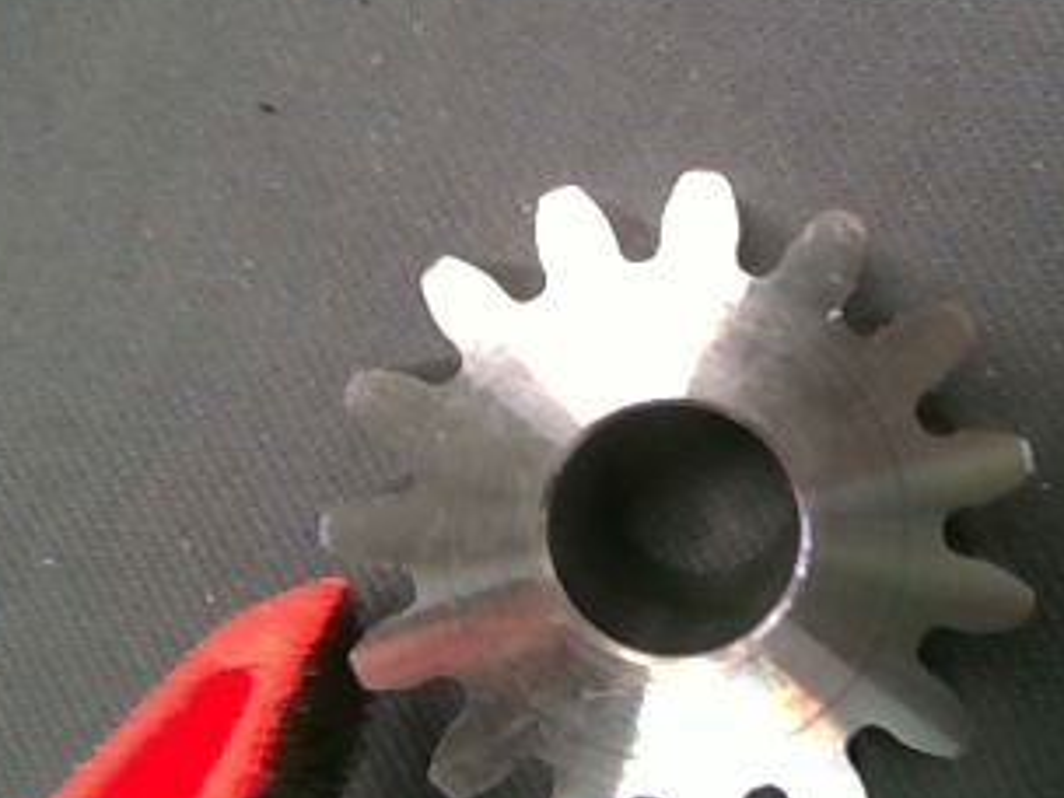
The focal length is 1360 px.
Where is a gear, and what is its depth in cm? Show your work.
Position in the image: (691, 722)
Opposite edges: (541, 757), (859, 225)
Apparent span = √((859 - 541)² + (757 - 225)²) = 620 px
True span ≈ 4.0 cm
Depth = focal length × true span / apparent span = 1360 × 4.0 / 620 = 8.8 cm
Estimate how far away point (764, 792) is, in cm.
9.6
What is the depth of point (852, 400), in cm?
8.8
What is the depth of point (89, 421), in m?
0.10
